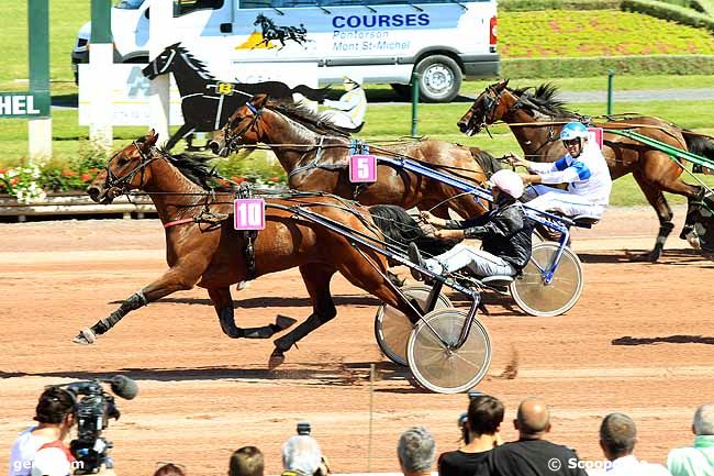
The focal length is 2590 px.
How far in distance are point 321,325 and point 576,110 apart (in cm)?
2344

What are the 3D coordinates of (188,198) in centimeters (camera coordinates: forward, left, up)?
(1980, 129, 30)

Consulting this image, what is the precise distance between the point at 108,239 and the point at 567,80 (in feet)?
79.3

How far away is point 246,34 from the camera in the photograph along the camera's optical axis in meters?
44.4

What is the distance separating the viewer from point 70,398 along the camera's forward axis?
1143 centimetres

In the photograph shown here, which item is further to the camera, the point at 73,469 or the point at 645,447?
the point at 645,447

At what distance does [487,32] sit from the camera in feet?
153

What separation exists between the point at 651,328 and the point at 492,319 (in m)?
1.44

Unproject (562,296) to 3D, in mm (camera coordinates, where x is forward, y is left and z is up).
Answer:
(23312, -1852, -523)

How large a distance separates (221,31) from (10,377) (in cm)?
2539

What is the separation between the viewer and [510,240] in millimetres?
19547

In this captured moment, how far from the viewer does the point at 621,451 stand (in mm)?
11273

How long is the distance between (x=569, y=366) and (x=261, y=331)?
8.04 ft

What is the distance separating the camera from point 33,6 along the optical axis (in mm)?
33375

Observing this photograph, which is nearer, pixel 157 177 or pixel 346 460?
pixel 346 460

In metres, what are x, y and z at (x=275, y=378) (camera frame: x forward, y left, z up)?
(19.67, 0.62, -1.07)

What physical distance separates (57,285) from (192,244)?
6.86 meters

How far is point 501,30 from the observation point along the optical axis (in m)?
62.7

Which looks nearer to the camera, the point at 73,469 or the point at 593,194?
the point at 73,469

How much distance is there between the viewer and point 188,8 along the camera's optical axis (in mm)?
44875

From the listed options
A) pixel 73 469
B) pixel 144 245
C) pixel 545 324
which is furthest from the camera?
pixel 144 245

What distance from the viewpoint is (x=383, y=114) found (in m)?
44.8

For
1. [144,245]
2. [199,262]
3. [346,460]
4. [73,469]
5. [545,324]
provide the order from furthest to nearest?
[144,245], [545,324], [199,262], [346,460], [73,469]
